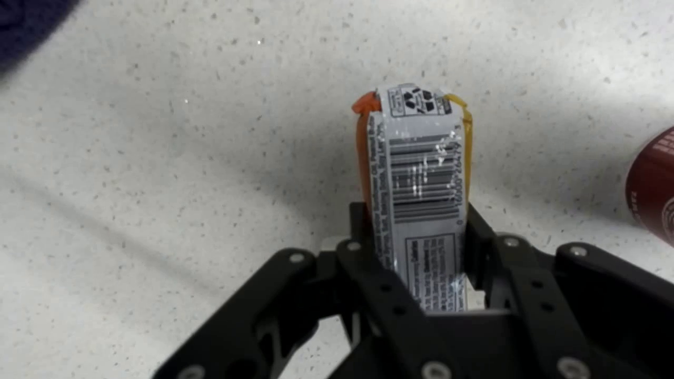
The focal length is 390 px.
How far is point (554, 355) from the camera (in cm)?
7.4
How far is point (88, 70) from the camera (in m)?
0.190
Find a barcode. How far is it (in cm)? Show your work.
Position in the image: (427, 166)
Edge pixels: (424, 136), (429, 220)
Span in pixels = sqrt((429 - 424)^2 + (220 - 136)^2) = 84 px
Physical span: about 3.1 cm
Distance = focal length * physical span / span in pixels = 390 * 3.1 / 84 = 14.4 cm
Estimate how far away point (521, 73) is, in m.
0.172
